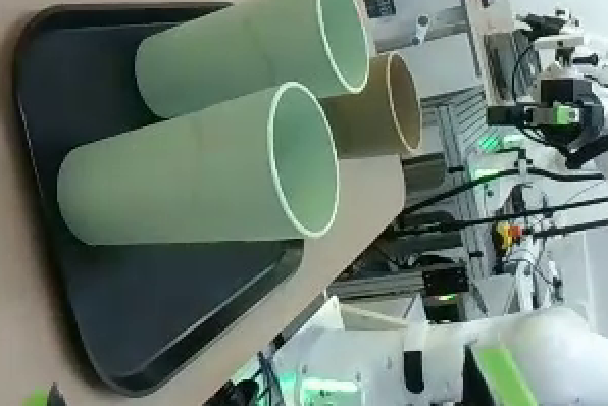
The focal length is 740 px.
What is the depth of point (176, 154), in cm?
39.7
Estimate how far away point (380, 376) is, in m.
0.93
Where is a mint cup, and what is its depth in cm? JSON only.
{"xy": [200, 170], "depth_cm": 38.7}
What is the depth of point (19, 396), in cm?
37.5
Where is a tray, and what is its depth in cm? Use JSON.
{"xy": [80, 58], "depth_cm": 47.3}
